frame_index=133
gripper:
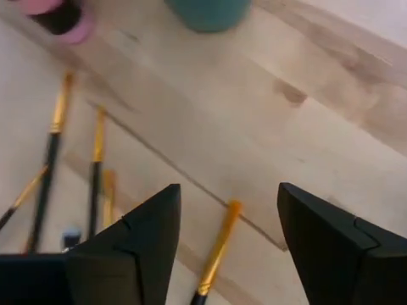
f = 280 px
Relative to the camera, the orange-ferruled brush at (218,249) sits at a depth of 6.6 inches.
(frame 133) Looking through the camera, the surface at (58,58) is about 8.0 inches away.
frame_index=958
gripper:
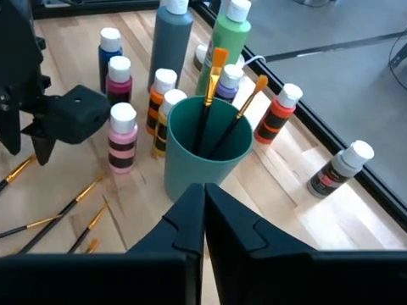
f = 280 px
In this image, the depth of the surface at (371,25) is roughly 120.4 inches.
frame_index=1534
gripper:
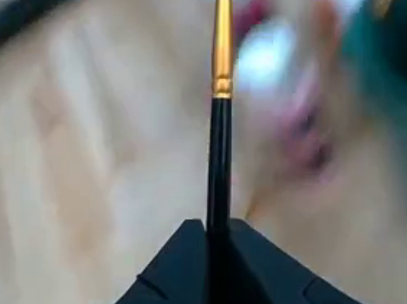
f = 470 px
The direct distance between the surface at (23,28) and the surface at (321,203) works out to 16.6 inches.
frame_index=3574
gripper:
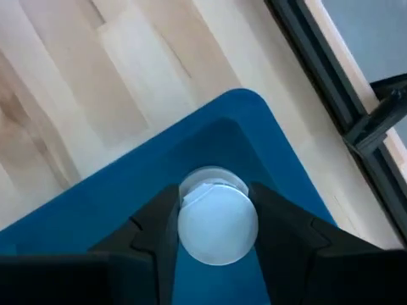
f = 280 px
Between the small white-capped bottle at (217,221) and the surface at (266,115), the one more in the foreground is the small white-capped bottle at (217,221).
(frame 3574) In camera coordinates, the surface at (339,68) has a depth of 8.8 inches.
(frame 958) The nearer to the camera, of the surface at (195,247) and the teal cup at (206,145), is the surface at (195,247).
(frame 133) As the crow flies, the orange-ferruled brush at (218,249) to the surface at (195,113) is 3.4 inches.
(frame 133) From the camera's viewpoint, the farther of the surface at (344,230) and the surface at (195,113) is the surface at (195,113).
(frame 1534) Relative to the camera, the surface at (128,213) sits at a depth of 12.9 inches.
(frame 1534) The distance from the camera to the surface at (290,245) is 10.5 inches.
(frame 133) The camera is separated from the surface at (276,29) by 7.0 inches.
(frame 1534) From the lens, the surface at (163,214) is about 12.4 inches away.
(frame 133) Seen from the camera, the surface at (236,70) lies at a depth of 7.1 inches.
